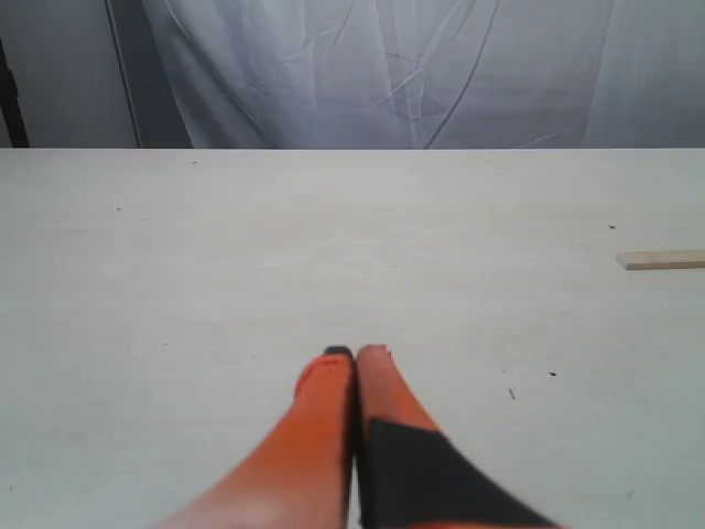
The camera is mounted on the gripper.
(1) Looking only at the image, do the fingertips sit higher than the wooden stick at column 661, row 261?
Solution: No
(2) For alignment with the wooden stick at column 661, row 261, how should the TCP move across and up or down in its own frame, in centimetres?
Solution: Right by 26.4 centimetres / down by 11.0 centimetres
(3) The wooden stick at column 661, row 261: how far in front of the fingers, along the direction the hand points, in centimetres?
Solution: ~33.2 centimetres
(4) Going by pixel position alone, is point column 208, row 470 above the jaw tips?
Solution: No
